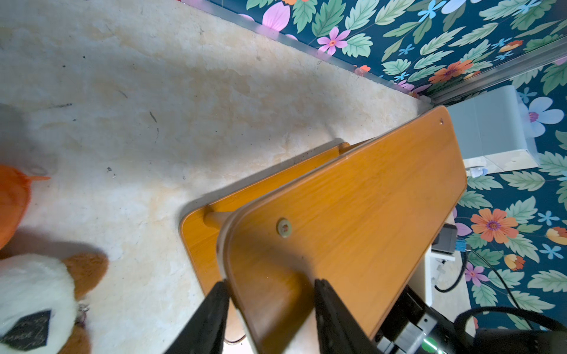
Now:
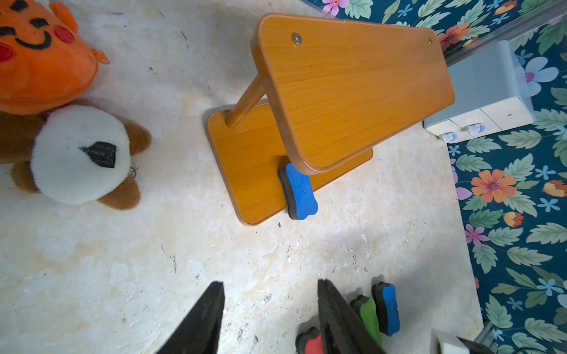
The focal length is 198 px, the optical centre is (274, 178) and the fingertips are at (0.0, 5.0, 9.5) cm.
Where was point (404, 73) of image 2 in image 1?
[416, 185]
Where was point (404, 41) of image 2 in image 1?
[415, 139]
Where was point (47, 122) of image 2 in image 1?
out of view
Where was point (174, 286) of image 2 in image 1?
out of view
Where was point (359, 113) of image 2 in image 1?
[365, 284]
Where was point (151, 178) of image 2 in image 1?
[108, 314]
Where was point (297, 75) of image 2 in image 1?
[283, 285]
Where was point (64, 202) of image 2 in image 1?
out of view
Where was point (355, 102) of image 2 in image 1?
[361, 270]
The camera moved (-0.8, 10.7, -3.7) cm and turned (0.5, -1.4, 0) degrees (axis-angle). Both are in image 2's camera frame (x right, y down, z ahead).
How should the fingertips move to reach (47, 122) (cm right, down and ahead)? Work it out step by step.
In image 1: out of view, so can't triangulate
Depth by eye ≈ 14.7 cm
Right of the camera ≈ -16.9 cm
Down from the camera ≈ -3.9 cm
From the fingertips = (right, down, depth) - fingertips = (-16.9, -3.9, 14.7) - (0.0, 5.0, 9.5) = (-16.9, -8.9, 5.2) cm
Is that point where the fingertips would close? no
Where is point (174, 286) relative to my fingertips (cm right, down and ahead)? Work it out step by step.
In image 1: out of view, so can't triangulate
Depth by eye ≈ 19.8 cm
Right of the camera ≈ -9.9 cm
Down from the camera ≈ 10.2 cm
From the fingertips = (right, down, depth) - fingertips = (-9.9, 10.2, 19.8) - (0.0, 5.0, 9.5) = (-9.9, 5.2, 10.3) cm
Is that point where the fingertips would close? no
